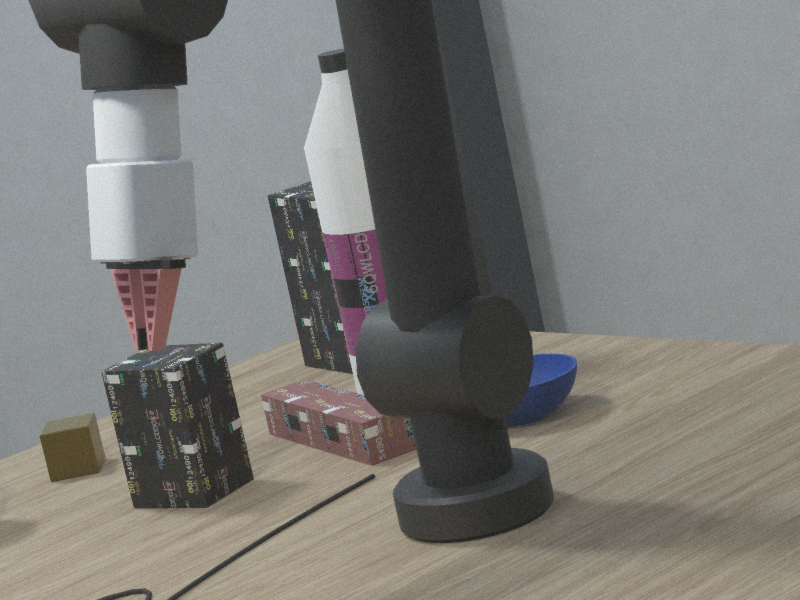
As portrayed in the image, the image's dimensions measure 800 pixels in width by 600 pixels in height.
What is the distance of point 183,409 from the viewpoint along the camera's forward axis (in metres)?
2.151

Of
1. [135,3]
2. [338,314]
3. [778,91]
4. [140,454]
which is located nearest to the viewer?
[135,3]

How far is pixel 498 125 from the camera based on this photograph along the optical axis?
16.974 ft

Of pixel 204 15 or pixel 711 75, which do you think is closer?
pixel 204 15

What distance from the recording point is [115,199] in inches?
66.91

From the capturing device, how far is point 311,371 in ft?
8.357

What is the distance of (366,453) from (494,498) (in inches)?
10.72

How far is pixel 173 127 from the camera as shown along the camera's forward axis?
1716 millimetres

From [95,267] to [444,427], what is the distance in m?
3.954

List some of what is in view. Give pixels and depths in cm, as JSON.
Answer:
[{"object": "block", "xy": [72, 447], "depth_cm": 234.0}]

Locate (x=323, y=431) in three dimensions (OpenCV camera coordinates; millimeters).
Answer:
(-65, 112, 2252)

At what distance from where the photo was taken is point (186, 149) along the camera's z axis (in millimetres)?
5650

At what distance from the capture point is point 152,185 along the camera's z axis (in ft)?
5.587

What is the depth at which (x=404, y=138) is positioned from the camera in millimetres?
1908

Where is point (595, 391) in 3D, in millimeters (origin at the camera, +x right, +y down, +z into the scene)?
(167, 78, 2271)

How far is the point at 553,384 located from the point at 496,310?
0.260m

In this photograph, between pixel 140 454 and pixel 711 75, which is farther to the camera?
pixel 711 75

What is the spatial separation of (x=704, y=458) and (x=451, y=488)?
0.670 feet
